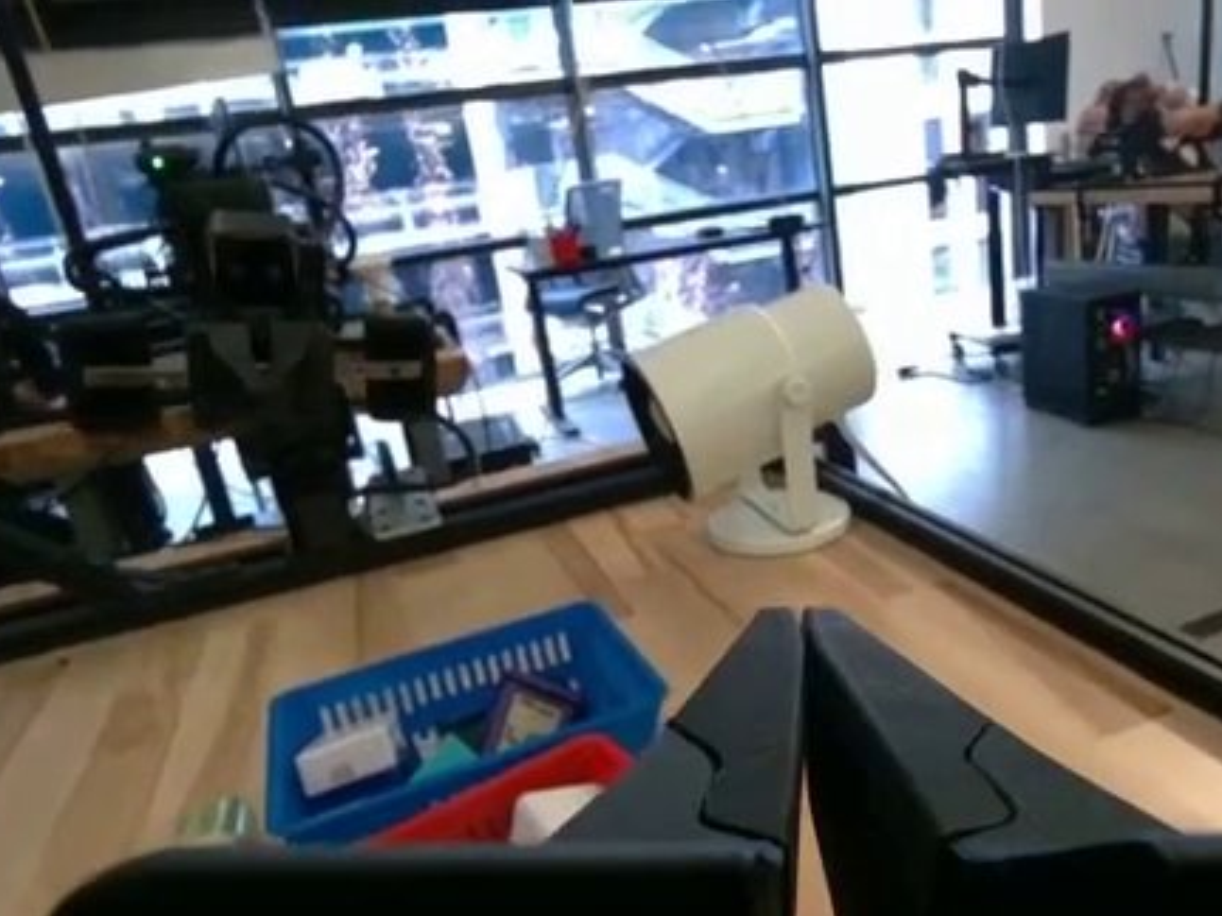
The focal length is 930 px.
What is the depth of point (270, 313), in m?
0.513
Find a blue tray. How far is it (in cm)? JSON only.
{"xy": [432, 690], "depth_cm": 43.6}
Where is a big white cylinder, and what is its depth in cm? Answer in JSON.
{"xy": [715, 370], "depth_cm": 59.1}
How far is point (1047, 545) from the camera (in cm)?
250.1
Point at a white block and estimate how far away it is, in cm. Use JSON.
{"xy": [350, 752], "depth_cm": 36.7}
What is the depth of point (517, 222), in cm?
412.8
